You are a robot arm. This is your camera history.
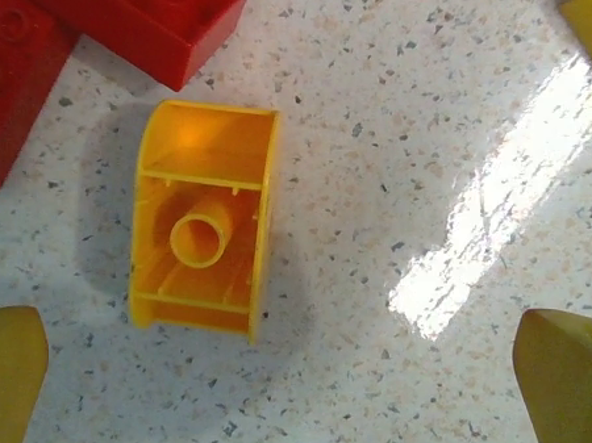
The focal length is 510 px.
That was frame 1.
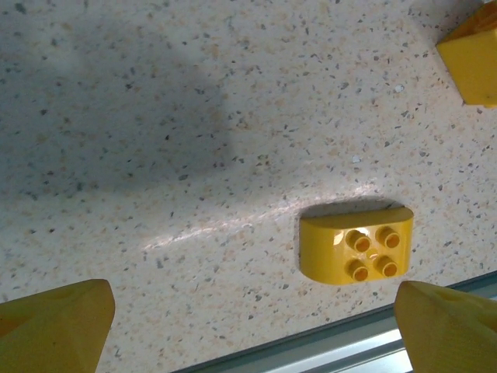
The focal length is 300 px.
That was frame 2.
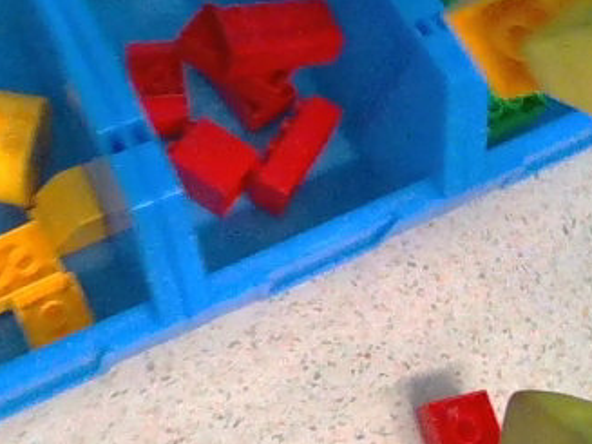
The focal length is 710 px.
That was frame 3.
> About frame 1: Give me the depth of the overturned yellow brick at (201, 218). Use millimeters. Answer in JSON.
{"result_mm": 120}
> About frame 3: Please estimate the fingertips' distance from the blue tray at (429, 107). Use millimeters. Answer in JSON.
{"result_mm": 268}
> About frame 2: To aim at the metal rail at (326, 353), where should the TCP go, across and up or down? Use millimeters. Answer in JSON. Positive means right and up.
{"right_mm": 46, "up_mm": -103}
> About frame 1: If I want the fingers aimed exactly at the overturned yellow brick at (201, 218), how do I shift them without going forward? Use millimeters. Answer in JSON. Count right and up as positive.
{"right_mm": -18, "up_mm": 4}
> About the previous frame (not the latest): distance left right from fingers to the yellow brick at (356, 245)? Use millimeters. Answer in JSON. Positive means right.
{"right_mm": 50}
